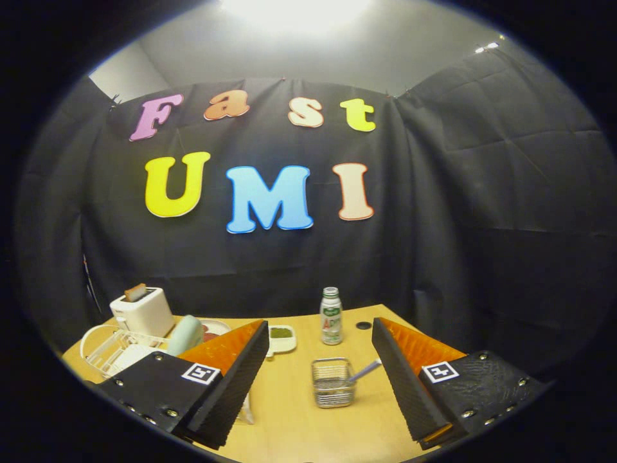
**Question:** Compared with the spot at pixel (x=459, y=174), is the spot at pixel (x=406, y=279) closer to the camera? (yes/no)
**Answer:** No

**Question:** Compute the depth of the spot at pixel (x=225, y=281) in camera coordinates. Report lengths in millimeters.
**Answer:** 766

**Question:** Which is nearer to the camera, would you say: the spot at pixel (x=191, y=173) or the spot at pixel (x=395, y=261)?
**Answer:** spot at pixel (x=191, y=173)

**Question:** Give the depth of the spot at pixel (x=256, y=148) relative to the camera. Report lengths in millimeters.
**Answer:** 830

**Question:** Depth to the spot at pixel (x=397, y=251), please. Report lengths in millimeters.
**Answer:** 931

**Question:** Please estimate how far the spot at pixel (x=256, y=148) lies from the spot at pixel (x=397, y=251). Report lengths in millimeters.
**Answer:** 839

